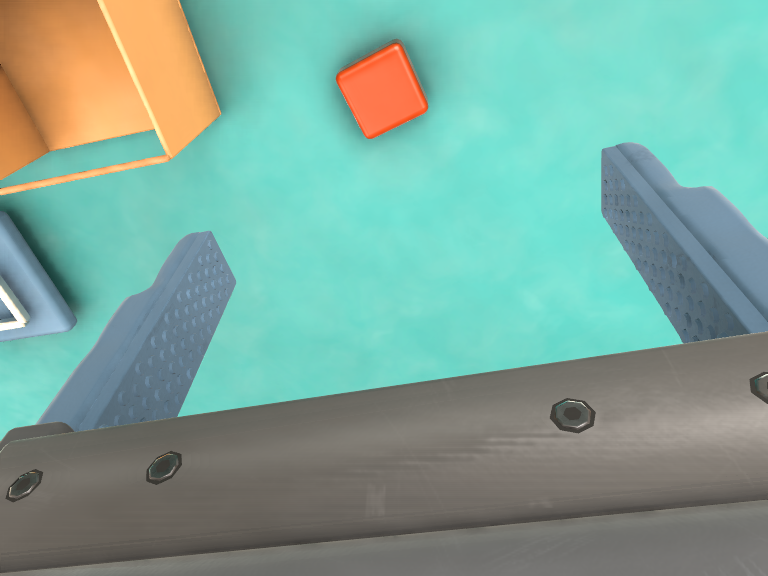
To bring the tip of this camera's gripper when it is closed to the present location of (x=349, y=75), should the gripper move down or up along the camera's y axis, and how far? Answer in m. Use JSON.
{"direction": "up", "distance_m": 0.116}

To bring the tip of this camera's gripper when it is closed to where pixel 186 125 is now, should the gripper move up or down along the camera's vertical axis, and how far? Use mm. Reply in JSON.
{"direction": "up", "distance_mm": 79}

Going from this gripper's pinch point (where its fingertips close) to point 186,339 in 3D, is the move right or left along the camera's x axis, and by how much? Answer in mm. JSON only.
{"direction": "left", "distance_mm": 54}

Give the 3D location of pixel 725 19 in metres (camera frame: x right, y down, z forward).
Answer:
(0.213, -0.168, 0.325)

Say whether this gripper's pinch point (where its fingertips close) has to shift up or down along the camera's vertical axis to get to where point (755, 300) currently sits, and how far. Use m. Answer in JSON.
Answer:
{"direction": "down", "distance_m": 0.021}

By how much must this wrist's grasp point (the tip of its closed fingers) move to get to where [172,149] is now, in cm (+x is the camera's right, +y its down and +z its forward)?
(-12.5, -5.9, 14.5)

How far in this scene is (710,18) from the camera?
0.326 metres

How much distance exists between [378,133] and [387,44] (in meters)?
0.055

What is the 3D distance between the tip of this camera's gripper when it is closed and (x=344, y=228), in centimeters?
27.1

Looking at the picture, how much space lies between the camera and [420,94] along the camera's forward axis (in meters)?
0.337

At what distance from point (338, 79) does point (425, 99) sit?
0.058 m

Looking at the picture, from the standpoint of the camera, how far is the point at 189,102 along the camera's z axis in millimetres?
325

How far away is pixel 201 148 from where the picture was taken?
387 millimetres

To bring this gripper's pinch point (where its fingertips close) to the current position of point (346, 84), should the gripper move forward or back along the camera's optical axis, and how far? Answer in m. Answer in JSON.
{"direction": "forward", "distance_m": 0.183}

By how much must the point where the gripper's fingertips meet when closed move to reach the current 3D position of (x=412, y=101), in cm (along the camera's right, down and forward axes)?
(1.3, -10.2, 18.7)

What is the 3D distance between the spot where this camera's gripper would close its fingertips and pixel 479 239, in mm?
277

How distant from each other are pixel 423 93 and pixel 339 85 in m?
0.055

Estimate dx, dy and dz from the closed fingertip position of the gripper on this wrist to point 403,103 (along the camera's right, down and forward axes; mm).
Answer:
(8, -101, 188)

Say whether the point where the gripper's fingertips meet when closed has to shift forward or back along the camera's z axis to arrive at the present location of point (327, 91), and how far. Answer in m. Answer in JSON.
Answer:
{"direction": "forward", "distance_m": 0.209}

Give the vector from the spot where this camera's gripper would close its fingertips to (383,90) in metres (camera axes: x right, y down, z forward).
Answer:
(-0.005, -0.108, 0.184)
